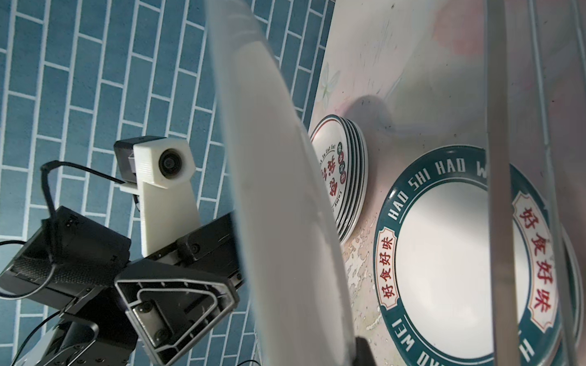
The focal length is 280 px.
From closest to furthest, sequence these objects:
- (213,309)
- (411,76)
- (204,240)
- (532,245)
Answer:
(532,245)
(213,309)
(204,240)
(411,76)

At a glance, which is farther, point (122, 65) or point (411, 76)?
point (122, 65)

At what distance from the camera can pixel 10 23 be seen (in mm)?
577

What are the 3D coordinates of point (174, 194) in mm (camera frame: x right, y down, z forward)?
(-89, 10, 236)

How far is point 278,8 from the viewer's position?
67.5 centimetres

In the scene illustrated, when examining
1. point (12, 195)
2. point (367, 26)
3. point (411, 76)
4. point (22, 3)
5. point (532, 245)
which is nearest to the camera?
point (532, 245)

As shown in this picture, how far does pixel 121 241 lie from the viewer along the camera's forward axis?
0.27 metres

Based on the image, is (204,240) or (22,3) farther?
(22,3)

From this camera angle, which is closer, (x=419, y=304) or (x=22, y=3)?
(x=419, y=304)

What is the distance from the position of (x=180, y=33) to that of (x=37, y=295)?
54.7 centimetres

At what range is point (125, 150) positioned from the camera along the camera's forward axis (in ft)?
0.68

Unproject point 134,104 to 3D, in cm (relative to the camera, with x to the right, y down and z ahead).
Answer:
(-31.5, -14.7, 63.9)

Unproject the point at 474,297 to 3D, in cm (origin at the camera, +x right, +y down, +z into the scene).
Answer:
(14.1, 8.3, 19.3)

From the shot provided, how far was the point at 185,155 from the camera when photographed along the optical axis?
0.730 ft

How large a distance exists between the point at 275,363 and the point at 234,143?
0.163 ft

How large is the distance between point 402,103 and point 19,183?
706 mm

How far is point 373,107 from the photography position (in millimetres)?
405

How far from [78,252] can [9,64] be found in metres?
0.53

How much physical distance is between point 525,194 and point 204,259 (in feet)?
0.78

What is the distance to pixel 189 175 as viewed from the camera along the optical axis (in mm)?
224

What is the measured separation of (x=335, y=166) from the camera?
416 millimetres

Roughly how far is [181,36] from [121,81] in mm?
145

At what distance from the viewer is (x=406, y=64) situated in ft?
1.14
